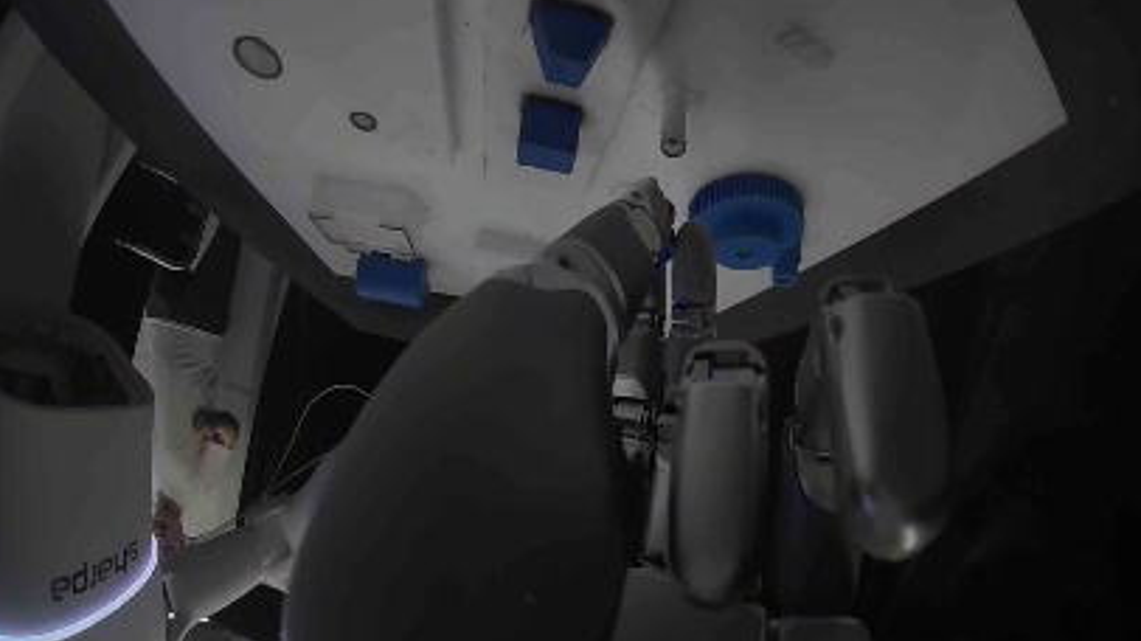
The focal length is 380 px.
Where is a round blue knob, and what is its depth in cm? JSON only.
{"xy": [748, 215], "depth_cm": 16.3}
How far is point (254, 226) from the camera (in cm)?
28.5
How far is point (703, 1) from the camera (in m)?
0.091
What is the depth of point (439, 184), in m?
0.198
